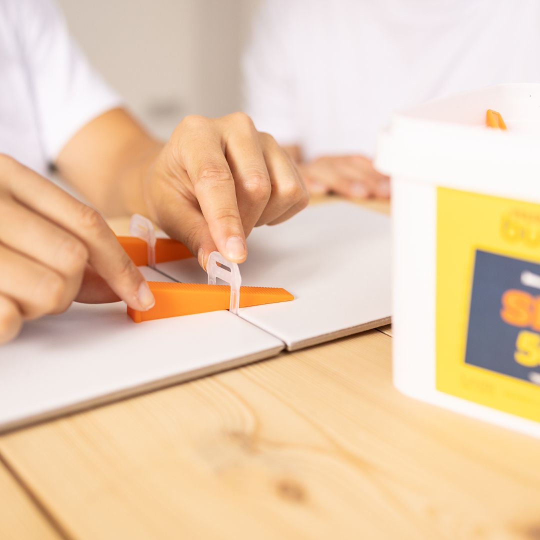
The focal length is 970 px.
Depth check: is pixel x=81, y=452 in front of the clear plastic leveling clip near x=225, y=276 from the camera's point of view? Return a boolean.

True

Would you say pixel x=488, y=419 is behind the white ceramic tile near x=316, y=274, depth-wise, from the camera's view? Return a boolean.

False

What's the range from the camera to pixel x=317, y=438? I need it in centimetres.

Roughly 40.5 centimetres

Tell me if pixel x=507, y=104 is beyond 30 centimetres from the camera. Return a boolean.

True

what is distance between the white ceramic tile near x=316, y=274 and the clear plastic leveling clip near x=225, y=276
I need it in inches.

Roughly 2.8 inches

